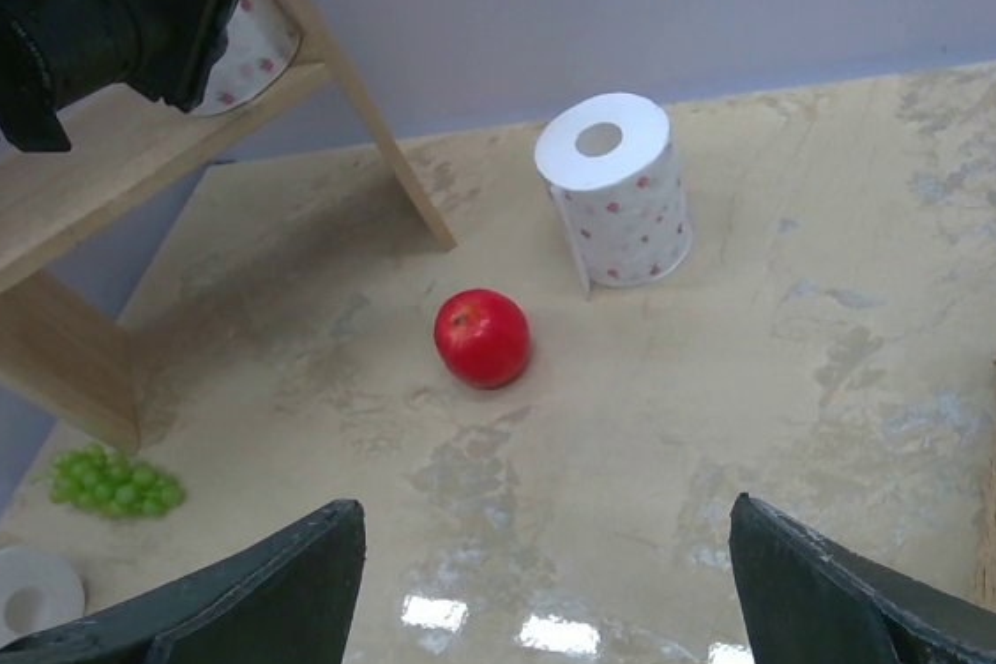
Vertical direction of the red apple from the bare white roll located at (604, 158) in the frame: down
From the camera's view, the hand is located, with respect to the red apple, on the right.
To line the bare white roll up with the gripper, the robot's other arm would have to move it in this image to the left.
